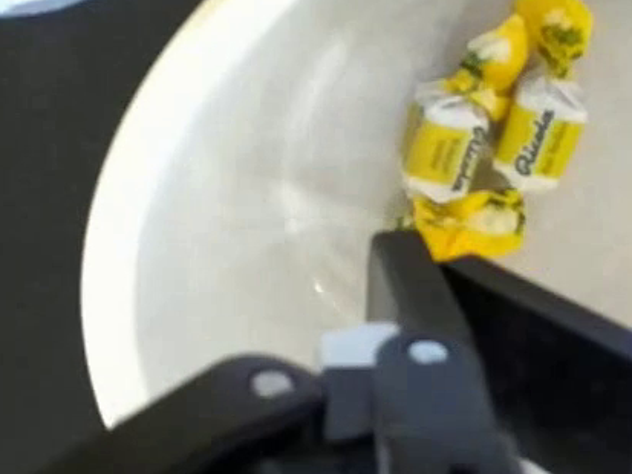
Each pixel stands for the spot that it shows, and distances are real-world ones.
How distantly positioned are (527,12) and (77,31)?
0.312 ft

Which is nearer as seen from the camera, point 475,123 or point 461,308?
point 461,308

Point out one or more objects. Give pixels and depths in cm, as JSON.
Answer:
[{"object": "white bowl", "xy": [136, 220], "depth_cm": 18.1}]

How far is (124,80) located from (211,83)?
0.076 meters

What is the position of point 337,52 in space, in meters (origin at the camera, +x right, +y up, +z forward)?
(0.004, 0.038, 0.228)

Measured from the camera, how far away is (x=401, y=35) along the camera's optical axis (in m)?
0.229

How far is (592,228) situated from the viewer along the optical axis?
0.251 m

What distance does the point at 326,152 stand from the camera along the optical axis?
23.7cm

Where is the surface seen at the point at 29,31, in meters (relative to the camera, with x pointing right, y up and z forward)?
(-0.063, 0.045, 0.240)

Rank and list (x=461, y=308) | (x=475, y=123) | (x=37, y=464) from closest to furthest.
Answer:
1. (x=461, y=308)
2. (x=475, y=123)
3. (x=37, y=464)

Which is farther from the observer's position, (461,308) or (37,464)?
(37,464)

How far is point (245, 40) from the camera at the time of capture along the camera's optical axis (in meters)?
0.174

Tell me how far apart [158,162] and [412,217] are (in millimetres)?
77

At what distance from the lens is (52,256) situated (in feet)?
0.861

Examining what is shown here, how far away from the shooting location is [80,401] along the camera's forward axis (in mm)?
279

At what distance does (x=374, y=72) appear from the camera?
23.1 centimetres

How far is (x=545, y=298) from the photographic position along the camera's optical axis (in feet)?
0.472
